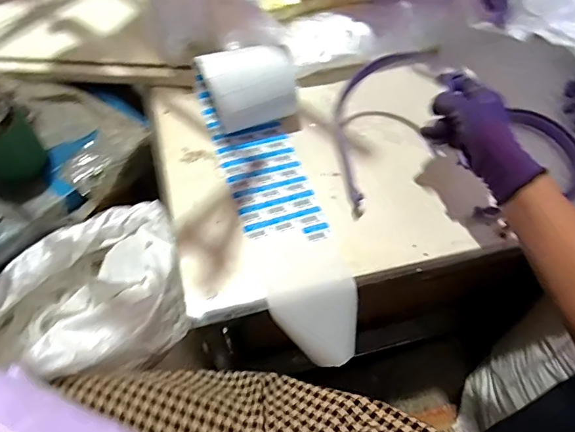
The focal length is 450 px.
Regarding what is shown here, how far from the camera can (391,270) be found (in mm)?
555

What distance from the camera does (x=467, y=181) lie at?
609mm

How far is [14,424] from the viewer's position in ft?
0.951

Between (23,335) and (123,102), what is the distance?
0.370 meters

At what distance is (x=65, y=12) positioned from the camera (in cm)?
75.3

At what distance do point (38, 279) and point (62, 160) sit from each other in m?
0.167

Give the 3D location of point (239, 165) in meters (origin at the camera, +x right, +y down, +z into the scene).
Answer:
(-0.067, -0.071, 0.626)

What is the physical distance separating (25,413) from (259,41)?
0.553 metres

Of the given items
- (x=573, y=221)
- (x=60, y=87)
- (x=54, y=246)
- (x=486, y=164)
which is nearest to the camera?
(x=573, y=221)

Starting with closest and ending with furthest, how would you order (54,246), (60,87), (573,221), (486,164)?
(573,221) < (486,164) < (54,246) < (60,87)

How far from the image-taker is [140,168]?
0.669 m

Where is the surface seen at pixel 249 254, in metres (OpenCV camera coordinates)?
(-0.048, 0.047, 0.555)

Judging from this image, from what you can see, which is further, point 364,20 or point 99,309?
point 364,20

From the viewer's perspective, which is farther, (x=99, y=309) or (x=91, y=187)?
(x=91, y=187)

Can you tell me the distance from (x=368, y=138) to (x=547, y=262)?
30.7 centimetres

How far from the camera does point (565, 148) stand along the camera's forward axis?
0.689 meters

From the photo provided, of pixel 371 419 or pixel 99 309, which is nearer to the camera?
pixel 371 419

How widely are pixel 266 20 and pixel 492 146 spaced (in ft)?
1.265

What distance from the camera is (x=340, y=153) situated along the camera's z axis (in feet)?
2.090

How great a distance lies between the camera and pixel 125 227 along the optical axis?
0.653 metres

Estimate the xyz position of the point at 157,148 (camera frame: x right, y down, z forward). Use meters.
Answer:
(-0.186, -0.097, 0.641)

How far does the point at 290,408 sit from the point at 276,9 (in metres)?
0.589

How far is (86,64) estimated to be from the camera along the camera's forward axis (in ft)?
2.307
